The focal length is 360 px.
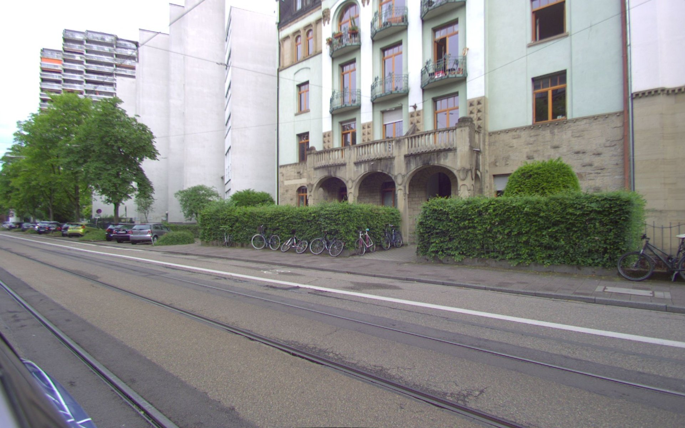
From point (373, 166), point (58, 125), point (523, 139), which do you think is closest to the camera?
point (523, 139)

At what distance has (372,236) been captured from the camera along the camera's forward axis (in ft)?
49.6

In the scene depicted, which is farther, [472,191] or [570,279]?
[472,191]

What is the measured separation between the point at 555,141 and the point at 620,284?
842 centimetres

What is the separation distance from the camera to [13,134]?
38205 millimetres

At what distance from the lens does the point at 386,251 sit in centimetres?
1584

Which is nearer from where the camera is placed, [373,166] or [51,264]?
[51,264]

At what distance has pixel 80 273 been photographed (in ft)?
35.6

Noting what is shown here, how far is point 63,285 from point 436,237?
405 inches

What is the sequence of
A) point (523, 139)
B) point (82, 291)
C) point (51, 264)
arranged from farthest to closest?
point (523, 139), point (51, 264), point (82, 291)

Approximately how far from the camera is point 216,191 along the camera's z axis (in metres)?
36.9

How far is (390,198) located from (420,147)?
13.4 ft

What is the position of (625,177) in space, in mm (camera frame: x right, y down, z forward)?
(10565, -1257, 13035)

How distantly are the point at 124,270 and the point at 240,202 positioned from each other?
9617 mm

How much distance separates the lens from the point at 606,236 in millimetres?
8619

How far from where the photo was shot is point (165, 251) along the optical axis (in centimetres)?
2033

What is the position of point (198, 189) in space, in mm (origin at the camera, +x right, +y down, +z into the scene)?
(-12798, -2057, 32738)

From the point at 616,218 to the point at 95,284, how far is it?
1272cm

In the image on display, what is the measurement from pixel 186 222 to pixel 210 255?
21.2 m

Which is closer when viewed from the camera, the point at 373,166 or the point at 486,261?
the point at 486,261

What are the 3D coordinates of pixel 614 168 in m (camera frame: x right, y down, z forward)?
(10.32, -1.62, 13.27)

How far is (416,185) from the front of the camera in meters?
18.1

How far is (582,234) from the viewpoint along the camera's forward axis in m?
8.96
